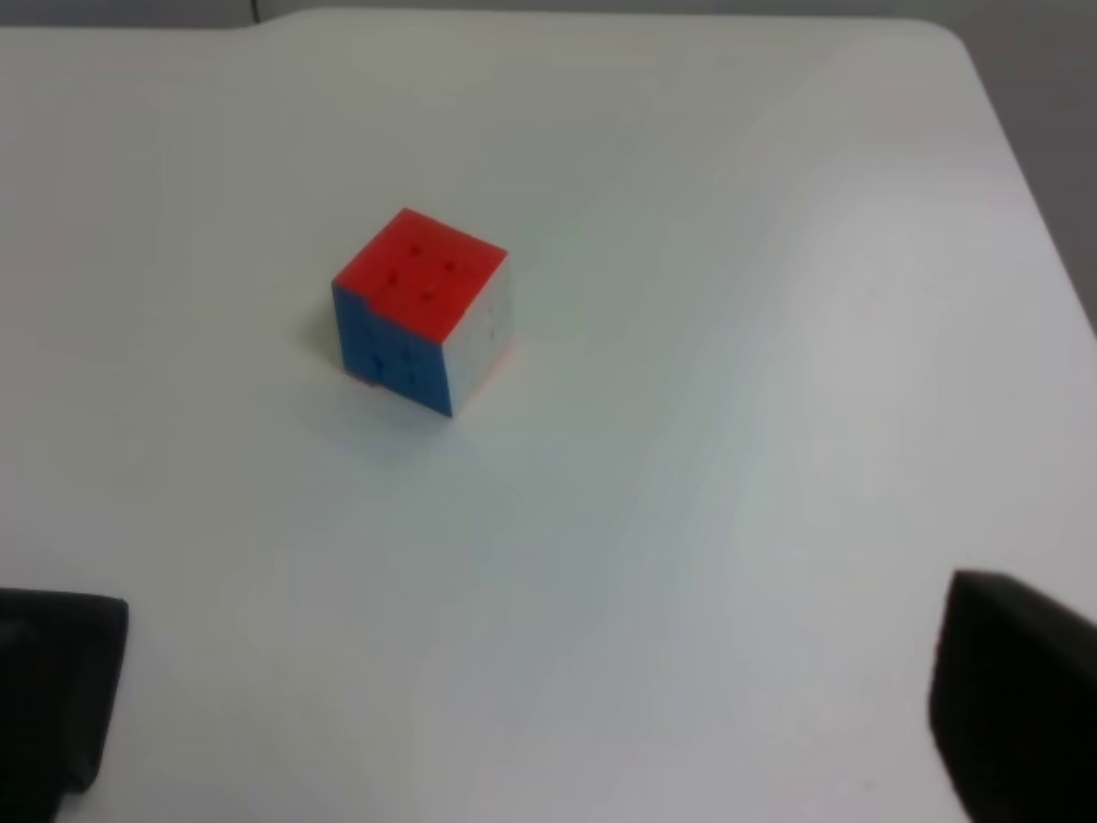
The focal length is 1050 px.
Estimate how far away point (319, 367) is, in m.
0.462
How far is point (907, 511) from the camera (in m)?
0.423
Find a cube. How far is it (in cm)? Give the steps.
Location: (424, 324)
Edge pixels: (340, 274), (504, 344)
Apparent size = √((504 - 340)² + (344 - 274)²) = 178 px
Physical size ≈ 7.6 cm
Depth = focal length × physical size / apparent size = 1050 × 7.6 / 178 = 44.8 cm
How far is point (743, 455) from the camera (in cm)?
43.8
